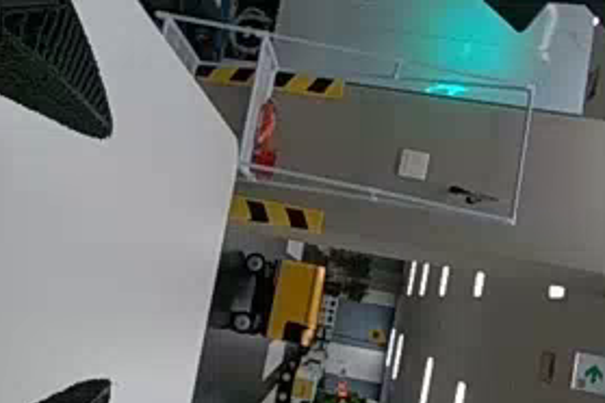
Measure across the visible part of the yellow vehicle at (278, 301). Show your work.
True size ≈ 69.5 cm
Opposite edges: (271, 336), (287, 260)
Size in pixels = √((287 − 271)² + (336 − 260)²) = 78 px
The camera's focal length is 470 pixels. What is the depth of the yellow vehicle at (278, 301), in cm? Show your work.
Distance from the camera = focal length × true size / size in pixels = 470 × 69.5 / 78 = 418.8 cm
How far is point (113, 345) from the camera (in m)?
0.38
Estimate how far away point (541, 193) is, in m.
2.07
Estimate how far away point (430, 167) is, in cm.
212.3
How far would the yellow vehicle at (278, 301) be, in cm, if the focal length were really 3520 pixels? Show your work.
Distance from the camera = focal length × true size / size in pixels = 3520 × 69.5 / 78 = 3136.4 cm
